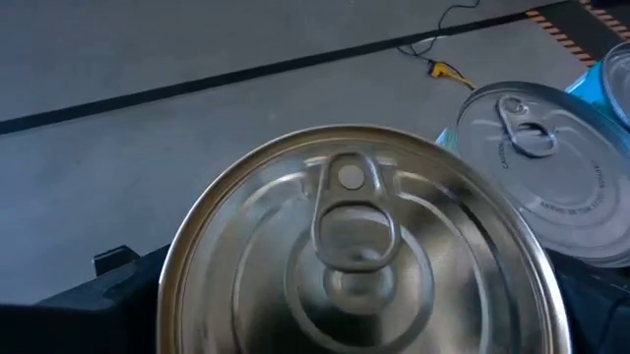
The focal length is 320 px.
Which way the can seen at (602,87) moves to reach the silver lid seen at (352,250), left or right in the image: left.
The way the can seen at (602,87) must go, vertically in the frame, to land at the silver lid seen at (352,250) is down.
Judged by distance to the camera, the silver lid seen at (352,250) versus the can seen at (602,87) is closer.
